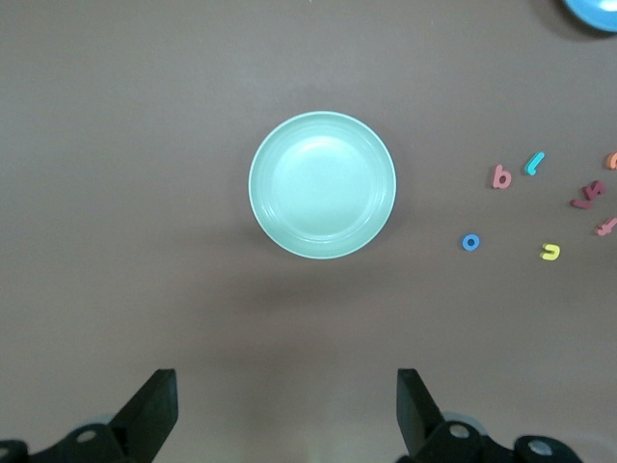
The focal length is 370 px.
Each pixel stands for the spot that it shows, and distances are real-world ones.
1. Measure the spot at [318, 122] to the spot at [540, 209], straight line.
35.0 centimetres
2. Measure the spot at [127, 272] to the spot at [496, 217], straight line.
54.8 centimetres
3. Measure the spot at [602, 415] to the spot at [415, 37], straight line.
69.1 centimetres
